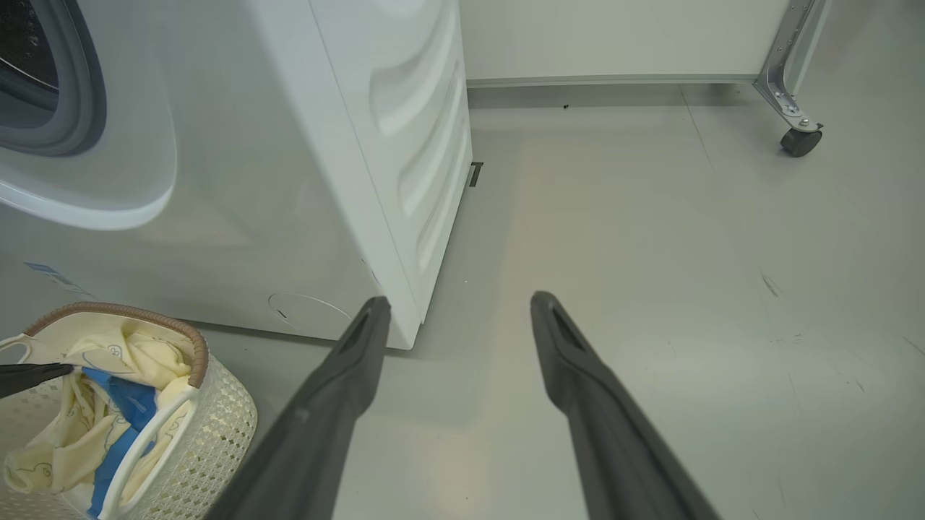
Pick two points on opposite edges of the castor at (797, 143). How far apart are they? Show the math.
Physical size ≈ 6.3 cm
Endpoints: (780, 143), (817, 143)
Size in the image = 817 - 780 = 37 px
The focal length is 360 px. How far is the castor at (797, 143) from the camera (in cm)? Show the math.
Depth = focal length × physical size / size in the image = 360 × 6.3 / 37 = 61.3 cm
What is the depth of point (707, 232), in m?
0.562
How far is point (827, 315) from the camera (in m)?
0.454
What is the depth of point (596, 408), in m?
0.070
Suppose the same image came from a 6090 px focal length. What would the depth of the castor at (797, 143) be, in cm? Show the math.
Depth = focal length × physical size / size in the image = 6090 × 6.3 / 37 = 1036.9 cm
